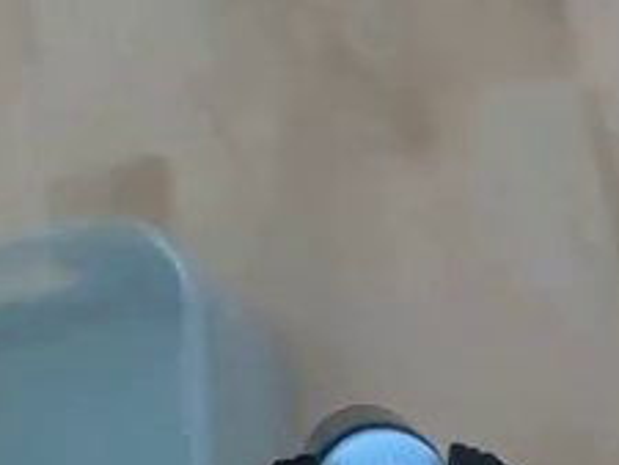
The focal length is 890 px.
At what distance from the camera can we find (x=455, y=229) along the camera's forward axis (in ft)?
0.899

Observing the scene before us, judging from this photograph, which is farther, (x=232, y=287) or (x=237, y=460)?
(x=232, y=287)

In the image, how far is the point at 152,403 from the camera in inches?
11.17

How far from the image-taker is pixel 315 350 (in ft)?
0.907

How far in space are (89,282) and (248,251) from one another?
0.183 feet

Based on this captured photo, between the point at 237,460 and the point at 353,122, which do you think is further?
the point at 353,122

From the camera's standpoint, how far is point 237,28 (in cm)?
31.6

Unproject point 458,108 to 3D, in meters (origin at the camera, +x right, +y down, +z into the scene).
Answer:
(0.046, -0.038, 0.284)

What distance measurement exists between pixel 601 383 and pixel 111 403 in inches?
6.02

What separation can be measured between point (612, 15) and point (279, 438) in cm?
16.1

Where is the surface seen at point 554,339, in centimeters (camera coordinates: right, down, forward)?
(7.0, 3.1, 25.6)

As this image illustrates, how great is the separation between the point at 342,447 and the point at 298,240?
0.189m

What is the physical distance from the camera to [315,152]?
29.5 centimetres

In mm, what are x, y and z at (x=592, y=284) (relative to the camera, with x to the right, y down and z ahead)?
(81, 15, 257)

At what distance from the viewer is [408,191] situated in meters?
0.281

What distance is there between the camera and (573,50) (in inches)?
10.94

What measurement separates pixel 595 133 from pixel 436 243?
5.7cm

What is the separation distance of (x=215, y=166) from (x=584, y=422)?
144 millimetres

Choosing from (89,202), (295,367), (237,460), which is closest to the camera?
(237,460)

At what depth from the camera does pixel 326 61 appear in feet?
0.991

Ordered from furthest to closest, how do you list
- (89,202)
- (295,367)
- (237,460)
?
(89,202) > (295,367) > (237,460)

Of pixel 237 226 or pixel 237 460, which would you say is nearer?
pixel 237 460

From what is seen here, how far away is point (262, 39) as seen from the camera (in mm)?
312
